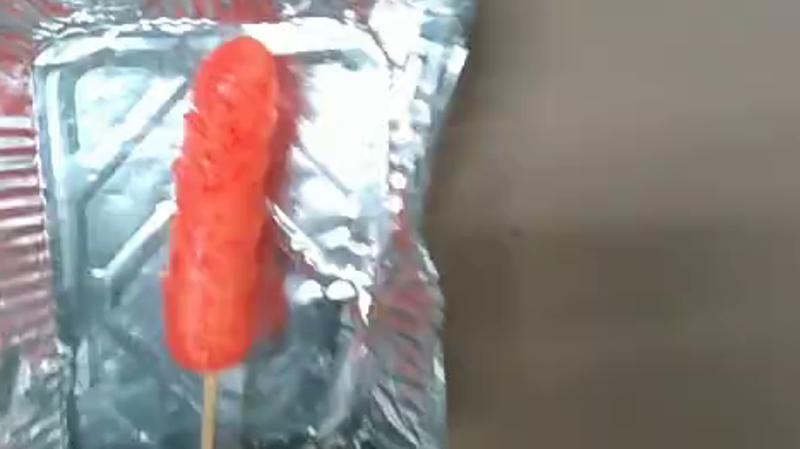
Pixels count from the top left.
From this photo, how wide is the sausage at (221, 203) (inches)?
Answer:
1.0
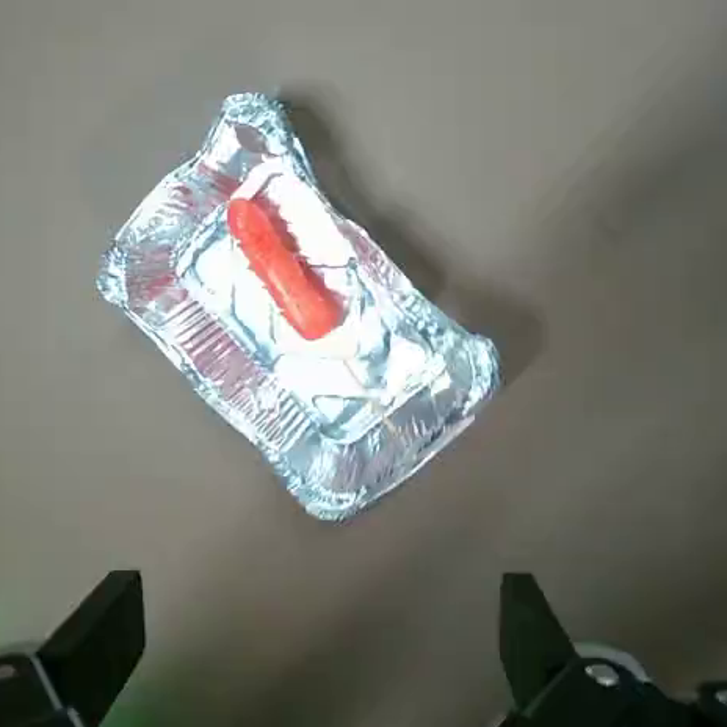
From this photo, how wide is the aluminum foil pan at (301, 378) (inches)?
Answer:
5.6
